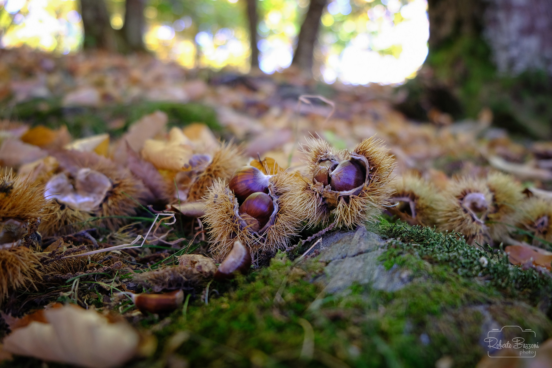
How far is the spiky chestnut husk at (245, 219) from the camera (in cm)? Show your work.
Edge pixels: (202, 220), (301, 220)
True size ≈ 8.0 cm
Size in pixels = 301 − 202 = 99 px
Focal length ≈ 410 px
Depth = focal length × true size / size in pixels = 410 × 8.0 / 99 = 33.1 cm
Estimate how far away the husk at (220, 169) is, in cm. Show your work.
Edge pixels: (187, 197), (242, 151)
True size ≈ 7.7 cm
Size in pixels = √((242 − 187)² + (197 − 151)²) = 72 px
Depth = focal length × true size / size in pixels = 410 × 7.7 / 72 = 43.8 cm
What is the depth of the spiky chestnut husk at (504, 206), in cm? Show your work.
Edge pixels: (499, 172), (499, 241)
True size ≈ 7.3 cm
Size in pixels = 241 − 172 = 69 px
Depth = focal length × true size / size in pixels = 410 × 7.3 / 69 = 43.4 cm
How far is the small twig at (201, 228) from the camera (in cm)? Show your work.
Edge pixels: (199, 218), (203, 240)
True size ≈ 2.0 cm
Size in pixels = √((203 − 199)² + (240 − 218)²) = 22 px
Depth = focal length × true size / size in pixels = 410 × 2.0 / 22 = 37.3 cm
